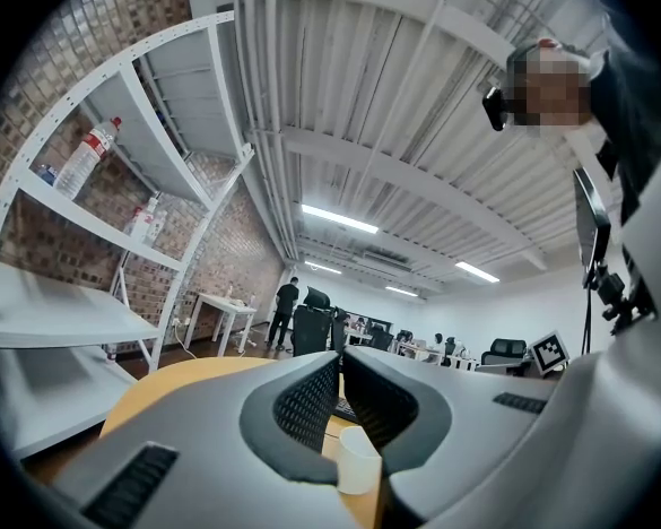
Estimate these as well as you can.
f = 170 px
What's the distance to the point at column 228, row 194 from the camera position?
185 centimeters
What's the distance to the point at column 353, row 240 from the camera position?
404 centimeters
Say the depth of the point at column 371, row 193.
248 centimeters
Can you tell if the point at column 423, row 350 is closer to the camera than the point at column 226, row 149?
No
Any idea how far the point at column 226, row 149 is from the point at column 228, row 194?
107 centimeters
Depth to the point at column 384, row 257, please.
424 centimeters
Quick check: how far is the point at column 232, row 297 from the point at column 423, row 350?
422 centimeters
